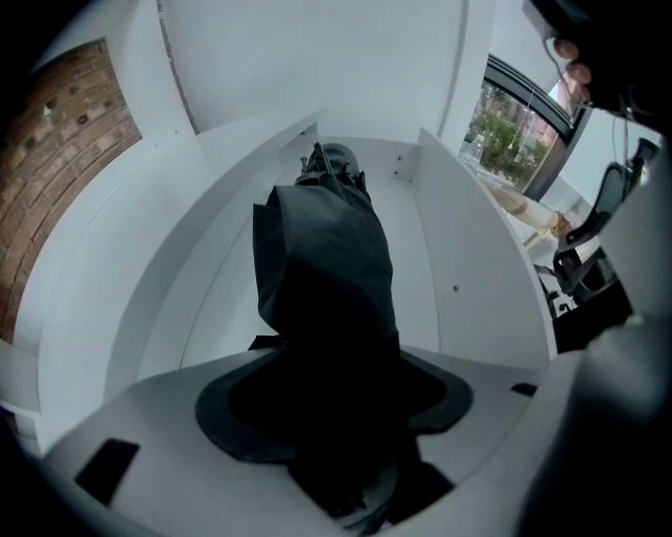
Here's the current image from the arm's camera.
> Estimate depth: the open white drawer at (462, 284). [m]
0.123
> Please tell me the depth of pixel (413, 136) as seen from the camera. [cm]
45.2
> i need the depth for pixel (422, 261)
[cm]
19.2
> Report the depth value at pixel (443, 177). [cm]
16.2
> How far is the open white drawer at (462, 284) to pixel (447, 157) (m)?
0.156
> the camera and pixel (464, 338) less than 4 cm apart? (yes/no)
No
